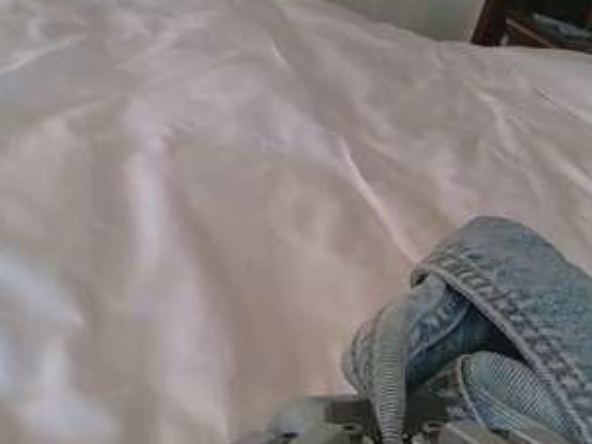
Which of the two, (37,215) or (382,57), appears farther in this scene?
(382,57)

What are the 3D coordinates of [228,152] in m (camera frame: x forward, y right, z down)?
(0.693, -0.059, -0.062)

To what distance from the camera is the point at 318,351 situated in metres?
0.473

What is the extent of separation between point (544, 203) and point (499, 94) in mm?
568

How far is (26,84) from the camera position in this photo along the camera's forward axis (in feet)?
2.351

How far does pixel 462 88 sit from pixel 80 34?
2.050ft

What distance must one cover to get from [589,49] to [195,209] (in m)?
2.041

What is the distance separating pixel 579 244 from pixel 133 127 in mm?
431

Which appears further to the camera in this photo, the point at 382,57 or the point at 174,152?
the point at 382,57

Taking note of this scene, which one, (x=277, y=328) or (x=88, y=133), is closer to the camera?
(x=277, y=328)

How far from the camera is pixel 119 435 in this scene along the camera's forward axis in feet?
1.210

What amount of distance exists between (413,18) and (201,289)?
357.9 centimetres

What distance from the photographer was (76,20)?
0.951 metres

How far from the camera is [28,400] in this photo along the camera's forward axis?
1.224ft

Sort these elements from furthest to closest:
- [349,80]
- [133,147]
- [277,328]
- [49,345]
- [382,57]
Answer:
[382,57]
[349,80]
[133,147]
[277,328]
[49,345]

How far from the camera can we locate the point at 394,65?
1250mm

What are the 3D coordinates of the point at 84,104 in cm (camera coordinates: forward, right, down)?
(72.3, -19.4, -10.9)

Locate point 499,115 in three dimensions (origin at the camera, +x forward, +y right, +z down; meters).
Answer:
(1.162, 0.312, -0.162)

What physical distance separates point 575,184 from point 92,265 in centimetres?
66.5

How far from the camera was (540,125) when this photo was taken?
118.0 centimetres

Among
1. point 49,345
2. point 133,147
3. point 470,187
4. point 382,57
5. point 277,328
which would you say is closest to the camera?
point 49,345

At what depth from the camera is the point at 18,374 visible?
385mm

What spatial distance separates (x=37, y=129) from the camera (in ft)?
2.100
